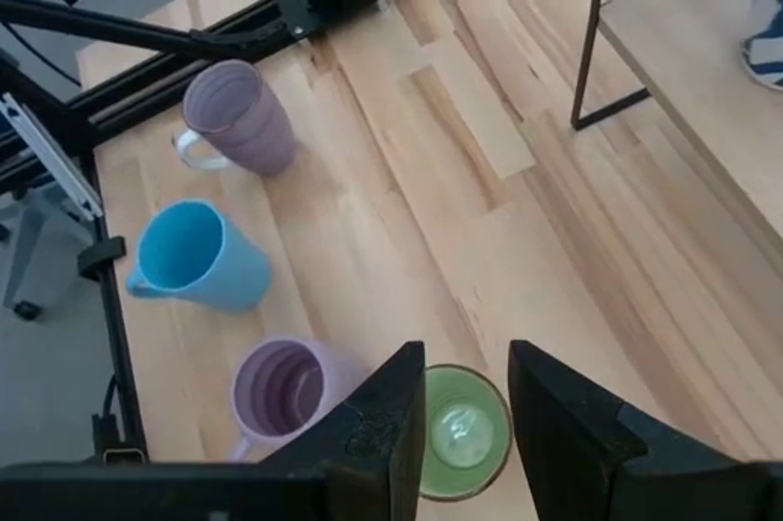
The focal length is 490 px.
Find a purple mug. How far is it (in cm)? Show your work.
Pixel: (236, 118)
Edges: (183, 112), (290, 120)
Apparent size = sqrt((290 - 183)**2 + (120 - 112)**2) = 107 px
Actual size ~ 10.1 cm
Depth = focal length * actual size / apparent size = 490 * 10.1 / 107 = 46.3 cm
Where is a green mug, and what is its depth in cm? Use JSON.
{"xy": [467, 413], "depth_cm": 41.4}
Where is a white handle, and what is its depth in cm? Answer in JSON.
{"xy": [189, 138], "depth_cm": 48.3}
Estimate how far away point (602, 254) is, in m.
0.450
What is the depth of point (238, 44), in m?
0.602
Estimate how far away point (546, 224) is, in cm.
47.1
